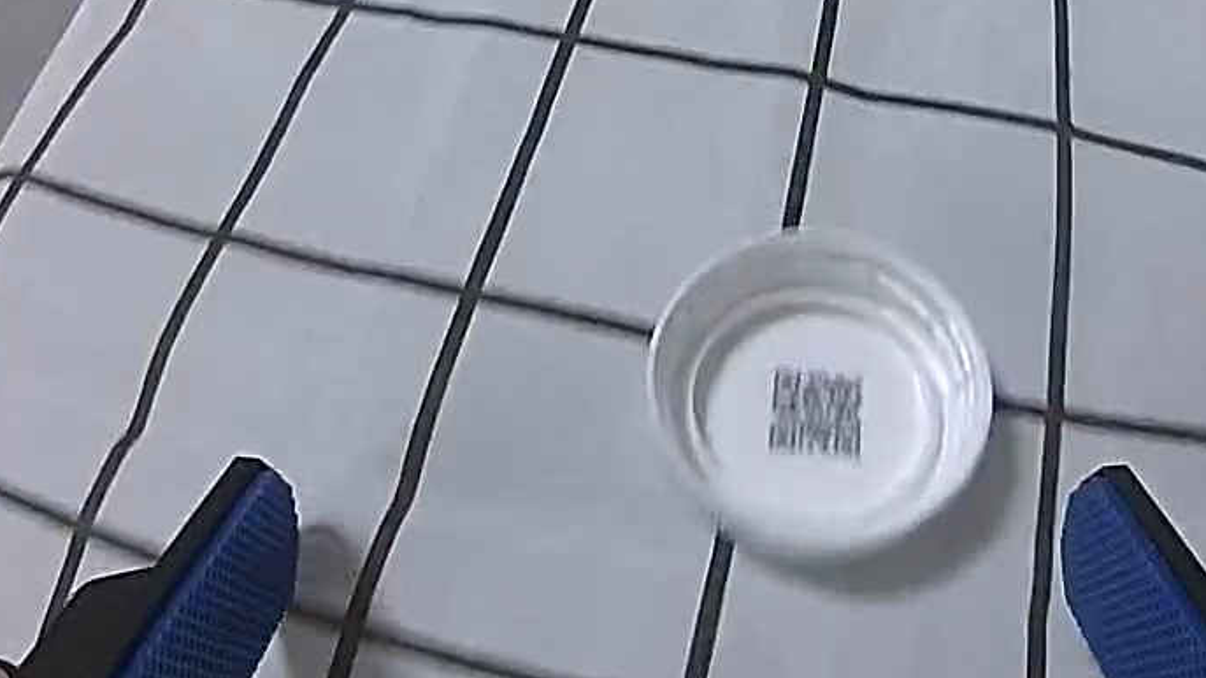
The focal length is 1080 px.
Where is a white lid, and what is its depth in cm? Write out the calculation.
Location: (822, 383)
Endpoints: (706, 503), (931, 277)
Span in the image = √((931 − 706)² + (503 − 277)²) = 319 px
Physical span ≈ 4.0 cm
Depth = focal length × physical span ÷ span in the image = 1080 × 4.0 ÷ 319 = 13.5 cm
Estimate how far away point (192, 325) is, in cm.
13.5
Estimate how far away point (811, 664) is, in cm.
11.3
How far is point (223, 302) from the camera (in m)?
0.137
